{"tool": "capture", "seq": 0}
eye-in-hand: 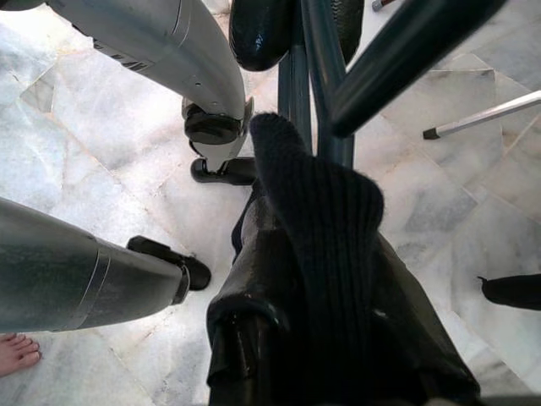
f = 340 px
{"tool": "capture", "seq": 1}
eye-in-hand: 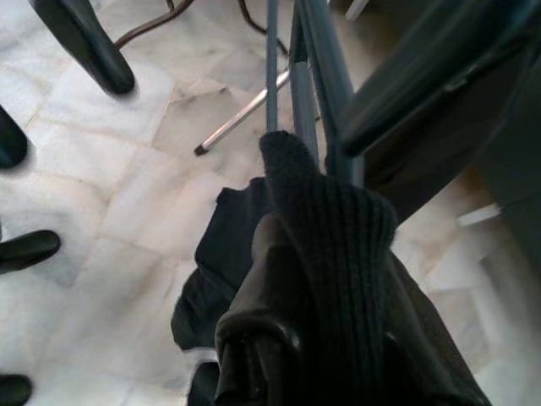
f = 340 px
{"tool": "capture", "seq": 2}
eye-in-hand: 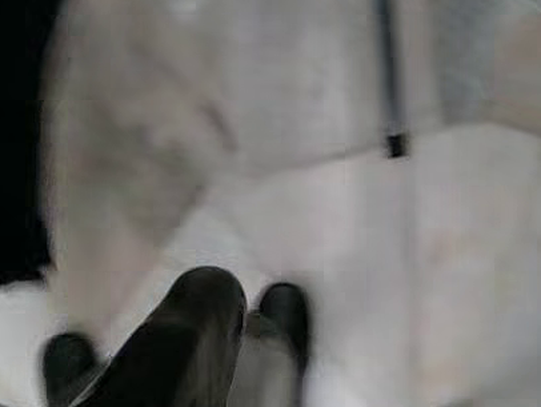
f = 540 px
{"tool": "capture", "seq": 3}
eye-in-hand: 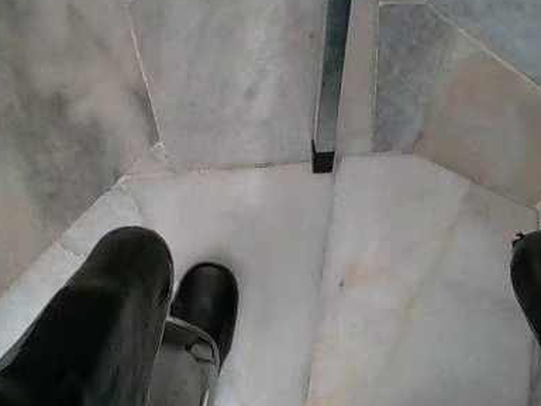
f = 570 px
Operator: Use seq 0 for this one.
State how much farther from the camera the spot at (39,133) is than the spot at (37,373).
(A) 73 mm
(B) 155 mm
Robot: (B) 155 mm
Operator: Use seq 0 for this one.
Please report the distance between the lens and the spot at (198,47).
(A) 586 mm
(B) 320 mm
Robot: (B) 320 mm
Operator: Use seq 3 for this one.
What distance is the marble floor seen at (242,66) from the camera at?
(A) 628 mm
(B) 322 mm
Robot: (A) 628 mm
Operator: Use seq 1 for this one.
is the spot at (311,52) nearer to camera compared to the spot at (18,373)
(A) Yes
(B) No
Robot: (A) Yes
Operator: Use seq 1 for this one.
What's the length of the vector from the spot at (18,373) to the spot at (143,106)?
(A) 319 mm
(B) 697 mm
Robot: (B) 697 mm
